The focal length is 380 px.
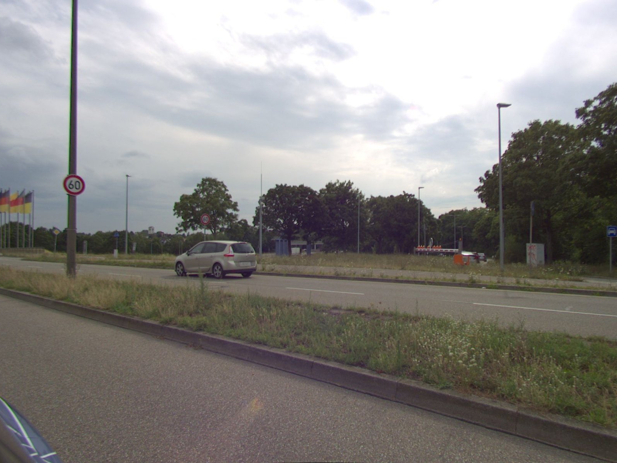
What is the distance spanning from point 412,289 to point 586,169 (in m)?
20.7

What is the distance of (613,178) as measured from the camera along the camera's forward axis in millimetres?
24396

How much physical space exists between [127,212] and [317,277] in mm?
31014

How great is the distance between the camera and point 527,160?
36915 millimetres

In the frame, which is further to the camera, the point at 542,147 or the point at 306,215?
the point at 306,215

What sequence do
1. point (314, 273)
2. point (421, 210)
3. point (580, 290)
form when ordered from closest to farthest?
1. point (580, 290)
2. point (314, 273)
3. point (421, 210)

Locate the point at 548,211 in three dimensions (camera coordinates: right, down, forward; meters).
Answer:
(22.27, -1.78, 34.91)

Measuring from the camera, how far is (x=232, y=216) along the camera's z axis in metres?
51.3

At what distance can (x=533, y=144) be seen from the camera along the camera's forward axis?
3136 cm

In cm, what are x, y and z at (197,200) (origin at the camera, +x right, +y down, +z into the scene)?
(-1445, -399, 5082)

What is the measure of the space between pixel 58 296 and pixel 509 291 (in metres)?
11.6

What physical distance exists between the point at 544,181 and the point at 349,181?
3540 cm

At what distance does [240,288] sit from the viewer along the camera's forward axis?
37.6ft

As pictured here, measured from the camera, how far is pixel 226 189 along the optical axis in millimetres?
53637

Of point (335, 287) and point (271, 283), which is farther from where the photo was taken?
point (271, 283)

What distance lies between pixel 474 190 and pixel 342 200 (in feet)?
88.7

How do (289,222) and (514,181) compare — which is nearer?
(514,181)

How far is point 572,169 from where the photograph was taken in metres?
24.4

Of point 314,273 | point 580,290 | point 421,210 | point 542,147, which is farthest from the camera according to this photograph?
point 421,210

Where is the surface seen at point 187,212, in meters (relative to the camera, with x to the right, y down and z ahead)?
(-15.29, -2.39, 49.35)

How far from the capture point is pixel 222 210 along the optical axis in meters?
49.0

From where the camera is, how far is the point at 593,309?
299 inches

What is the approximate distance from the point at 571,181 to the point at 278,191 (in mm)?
36671
